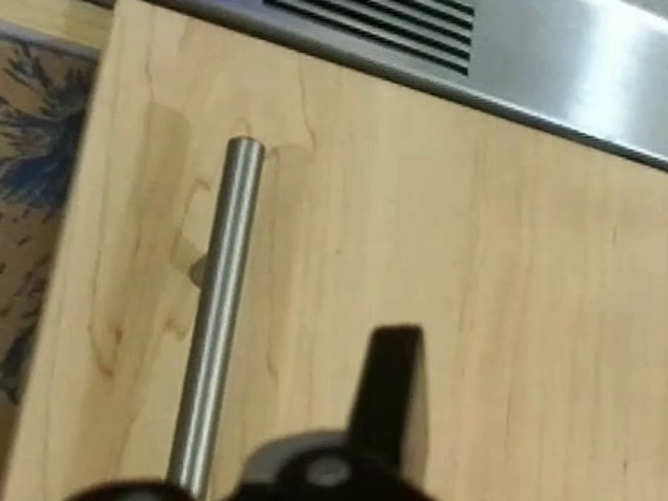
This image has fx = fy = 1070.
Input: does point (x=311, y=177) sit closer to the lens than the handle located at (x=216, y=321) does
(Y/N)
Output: N
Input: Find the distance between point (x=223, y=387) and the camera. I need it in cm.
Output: Around 32.0 centimeters
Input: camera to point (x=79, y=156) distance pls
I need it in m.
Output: Around 0.356 meters
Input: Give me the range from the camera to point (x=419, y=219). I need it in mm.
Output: Around 388 millimeters
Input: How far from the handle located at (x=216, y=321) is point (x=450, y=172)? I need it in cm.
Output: Around 12.0 centimeters
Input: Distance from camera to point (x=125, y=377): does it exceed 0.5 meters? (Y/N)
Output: N
